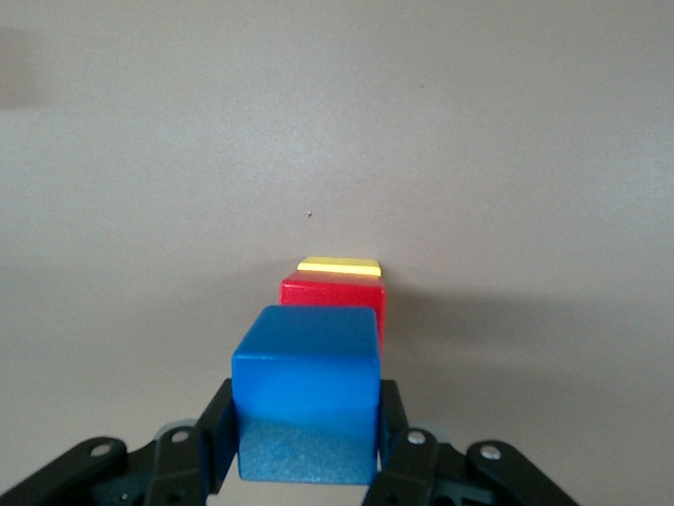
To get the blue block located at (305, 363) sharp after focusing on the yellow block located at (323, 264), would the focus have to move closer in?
yes
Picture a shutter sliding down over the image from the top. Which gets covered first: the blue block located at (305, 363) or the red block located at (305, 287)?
the red block
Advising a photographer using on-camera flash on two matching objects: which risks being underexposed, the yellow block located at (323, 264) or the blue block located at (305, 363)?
the yellow block
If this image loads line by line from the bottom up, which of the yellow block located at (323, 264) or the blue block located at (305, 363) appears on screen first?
the blue block
